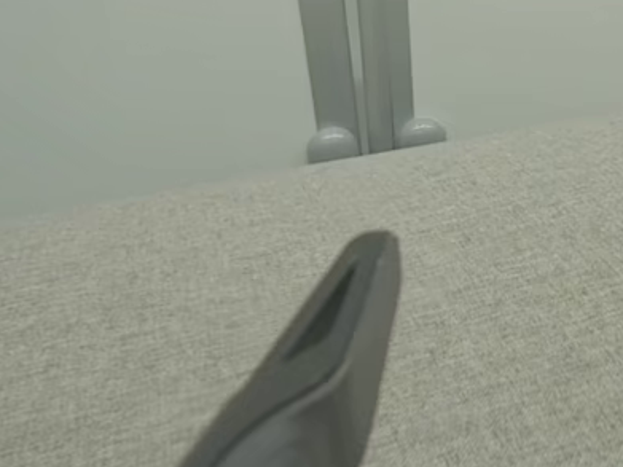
Prompt: Looking at this photo, what's the depth of the surface at 571,53, in cm?
Response: 61.4 cm

Prompt: Measure the surface at 419,29 to the surface at 155,367, straight line. Give it in cm.
Response: 43.5 cm

Prompt: At what distance from the camera does the surface at 419,29 appear, in cm?
Response: 58.7 cm

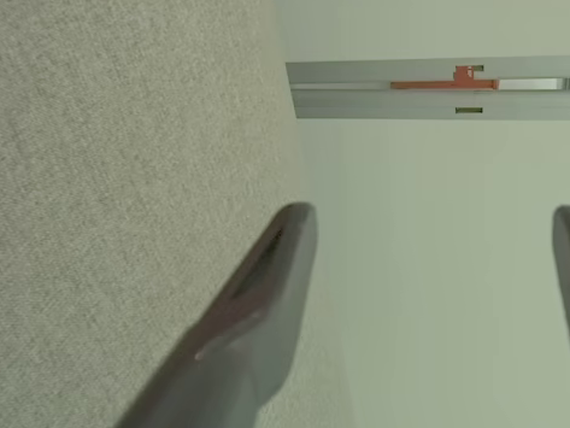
Prompt: Looking at this photo, what's the depth of the surface at 177,163, in cm?
Response: 28.4 cm

Prompt: Measure the surface at 466,13 to the surface at 446,132, straight line. Give it in cm.
Response: 15.5 cm

Prompt: At what distance from the camera does the surface at 466,13 appear, in cm?
Response: 65.7 cm

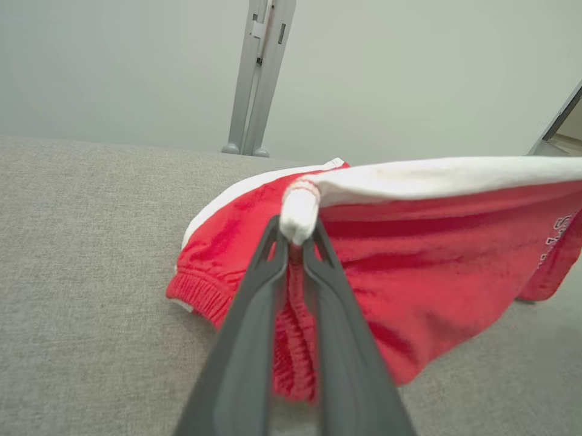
Prompt: Looking at this photo, what's the depth of the surface at 569,387, in cm?
Response: 22.0 cm

Prompt: Measure the surface at 160,88 to the gathered elastic waistband at 200,296, straight line. Give it in cm.
Response: 53.4 cm

Prompt: At what distance from the camera does the surface at 160,88 appear, in cm?
Response: 55.0 cm

